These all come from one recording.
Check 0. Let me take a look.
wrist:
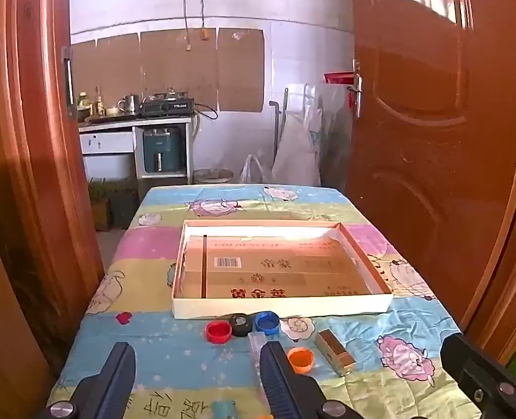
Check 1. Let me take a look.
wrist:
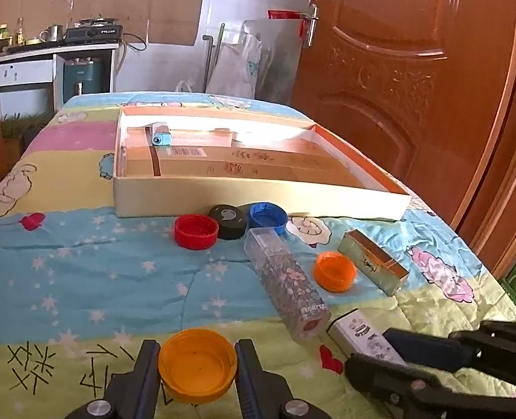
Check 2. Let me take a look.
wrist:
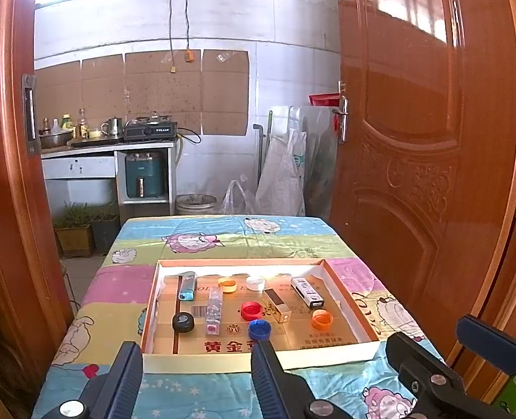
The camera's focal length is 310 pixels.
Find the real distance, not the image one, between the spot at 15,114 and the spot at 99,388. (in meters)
approx. 0.310 m
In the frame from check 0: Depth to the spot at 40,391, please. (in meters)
approx. 0.226 m
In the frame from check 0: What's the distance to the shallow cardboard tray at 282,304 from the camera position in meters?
approx. 0.371 m
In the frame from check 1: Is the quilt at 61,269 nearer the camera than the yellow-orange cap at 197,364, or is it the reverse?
the yellow-orange cap
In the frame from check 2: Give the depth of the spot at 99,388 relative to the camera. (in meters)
approx. 0.072 m
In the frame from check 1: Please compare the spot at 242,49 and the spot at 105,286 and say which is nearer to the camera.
the spot at 105,286
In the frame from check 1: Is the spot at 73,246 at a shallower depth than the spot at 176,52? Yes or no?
yes
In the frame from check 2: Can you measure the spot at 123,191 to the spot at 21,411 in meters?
approx. 1.734 m
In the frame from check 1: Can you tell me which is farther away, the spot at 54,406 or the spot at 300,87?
the spot at 300,87
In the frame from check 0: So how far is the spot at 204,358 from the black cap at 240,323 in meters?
approx. 0.063 m
